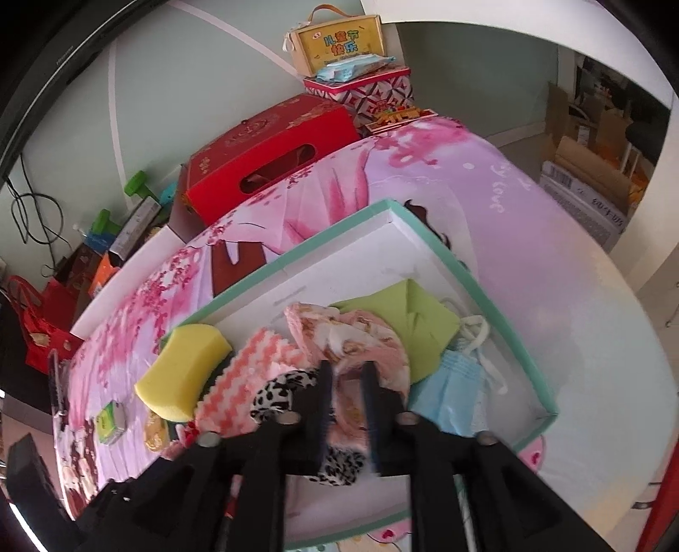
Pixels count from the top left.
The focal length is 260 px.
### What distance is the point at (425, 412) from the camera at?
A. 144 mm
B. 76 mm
A

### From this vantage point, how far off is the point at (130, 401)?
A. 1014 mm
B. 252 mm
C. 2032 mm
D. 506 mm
B

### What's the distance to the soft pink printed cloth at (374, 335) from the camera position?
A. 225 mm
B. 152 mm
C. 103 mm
B

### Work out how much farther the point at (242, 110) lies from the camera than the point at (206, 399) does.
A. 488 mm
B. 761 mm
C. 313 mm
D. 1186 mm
C

